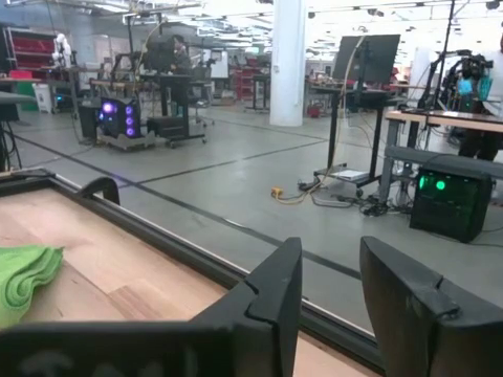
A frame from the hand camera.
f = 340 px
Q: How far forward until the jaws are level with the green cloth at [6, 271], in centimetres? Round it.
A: About 20 centimetres.
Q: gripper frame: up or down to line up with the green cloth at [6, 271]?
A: Down.
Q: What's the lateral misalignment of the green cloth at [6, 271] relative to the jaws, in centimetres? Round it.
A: Left: 31 centimetres.
